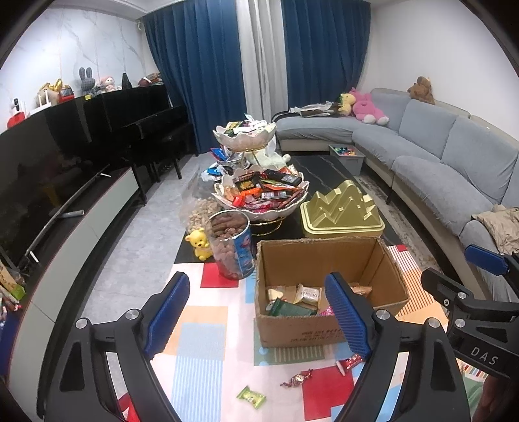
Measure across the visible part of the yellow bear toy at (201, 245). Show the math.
Physical span ≈ 8.3 cm
Edge pixels: (192, 231), (209, 257)
Span in the image = √((209 - 192)² + (257 - 231)²) = 31 px
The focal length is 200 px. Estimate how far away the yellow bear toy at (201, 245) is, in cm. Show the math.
Distance = focal length · physical span / span in the image = 200 · 8.3 / 31 = 53.5 cm
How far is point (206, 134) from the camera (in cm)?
240.9
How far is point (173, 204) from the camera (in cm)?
158.5
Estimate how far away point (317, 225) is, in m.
0.431
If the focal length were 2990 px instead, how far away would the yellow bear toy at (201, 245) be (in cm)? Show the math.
Distance = focal length · physical span / span in the image = 2990 · 8.3 / 31 = 800.5 cm
